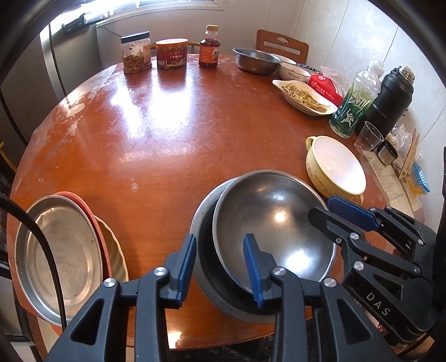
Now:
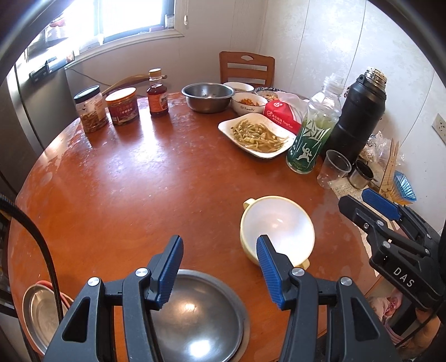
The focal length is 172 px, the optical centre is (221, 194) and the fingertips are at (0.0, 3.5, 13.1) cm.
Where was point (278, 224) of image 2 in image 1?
[332, 165]
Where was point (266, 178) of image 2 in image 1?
[315, 131]
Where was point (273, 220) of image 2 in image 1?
[328, 161]
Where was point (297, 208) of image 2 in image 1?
[350, 154]
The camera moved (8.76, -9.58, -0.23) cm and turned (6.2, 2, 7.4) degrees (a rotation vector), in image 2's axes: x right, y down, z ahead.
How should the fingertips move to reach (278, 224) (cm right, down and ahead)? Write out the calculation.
Same point in image 1: (332, 165)
Lens distortion: too large to triangulate
Depth ≈ 27.0 cm
Right of the camera ≈ 9.5 cm
Down from the camera ≈ 4.9 cm
Offset = (right, down, depth) - fingertips = (9.5, 4.9, 27.0) - (0.0, 3.5, 13.1) = (9.5, 1.4, 13.9) cm
Would closing now pinch that exact spot? no
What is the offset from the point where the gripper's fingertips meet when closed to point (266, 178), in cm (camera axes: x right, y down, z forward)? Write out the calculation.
Same point in image 1: (315, 131)
Lens distortion: too large to triangulate
Depth ≈ 34.4 cm
Right of the camera ≈ 9.2 cm
Down from the camera ≈ -3.2 cm
Offset = (right, down, depth) - fingertips = (9.2, -3.2, 34.4) - (0.0, 3.5, 13.1) = (9.2, -6.7, 21.3) cm
Would closing now pinch that exact spot? no
